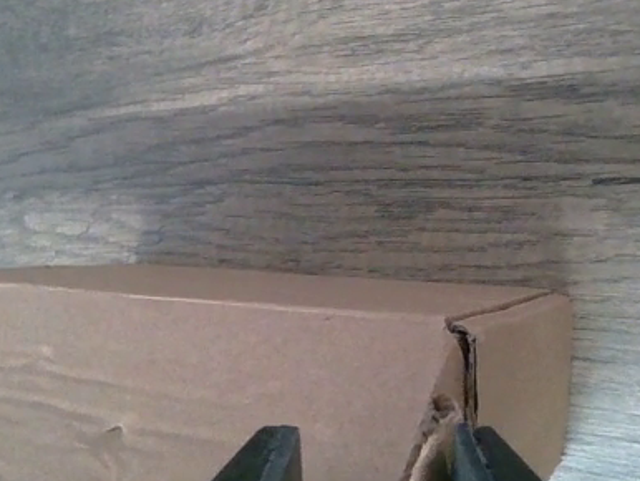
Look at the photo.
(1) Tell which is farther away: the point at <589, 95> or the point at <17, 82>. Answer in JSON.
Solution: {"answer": "point at <17, 82>"}
